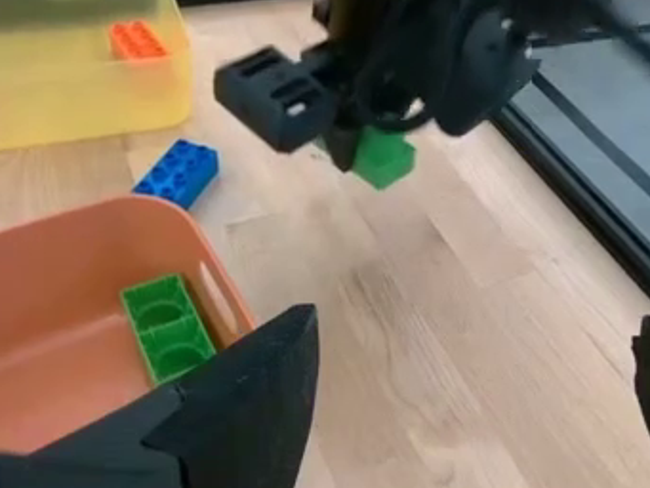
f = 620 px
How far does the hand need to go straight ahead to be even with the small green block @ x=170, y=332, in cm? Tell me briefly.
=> Around 17.6cm forward.
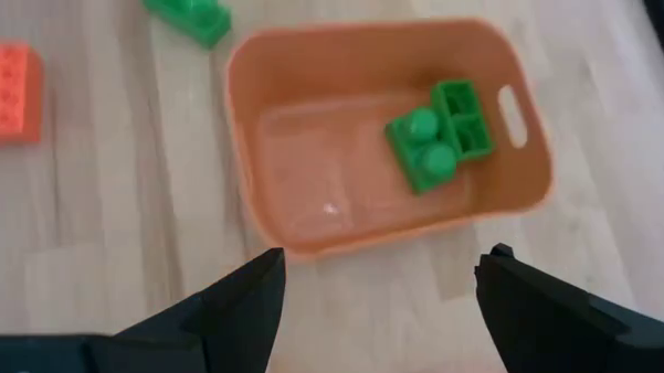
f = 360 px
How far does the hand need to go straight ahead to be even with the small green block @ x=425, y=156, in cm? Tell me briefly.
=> Around 16.6cm forward.
